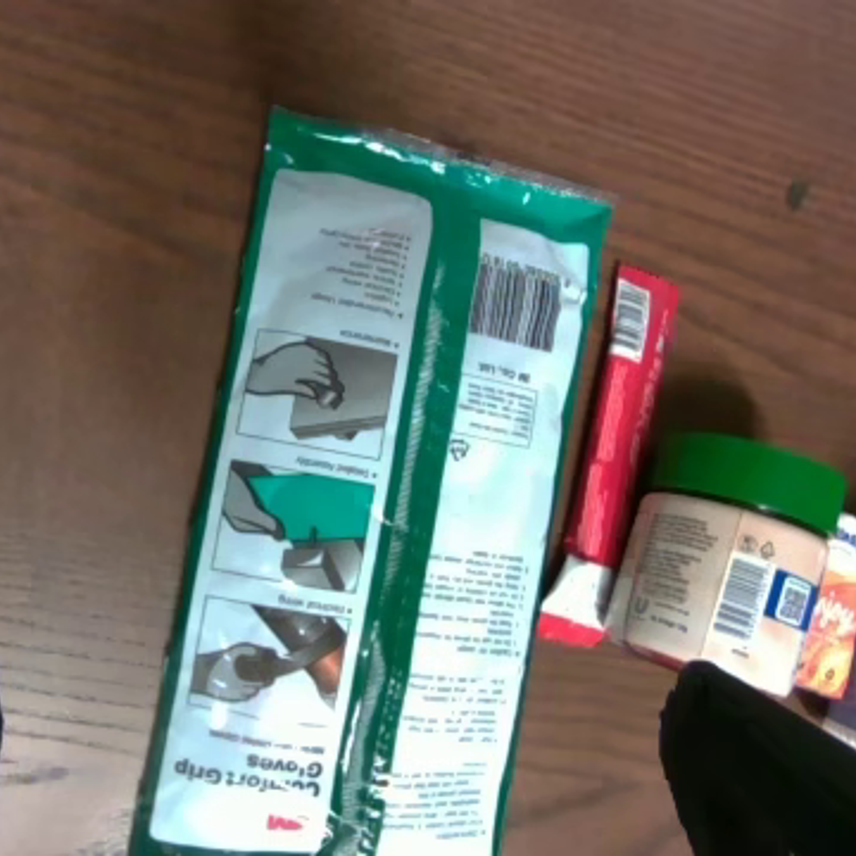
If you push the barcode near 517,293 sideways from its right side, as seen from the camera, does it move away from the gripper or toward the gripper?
toward the gripper

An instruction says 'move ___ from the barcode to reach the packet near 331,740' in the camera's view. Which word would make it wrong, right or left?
right

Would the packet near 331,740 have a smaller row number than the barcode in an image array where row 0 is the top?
no

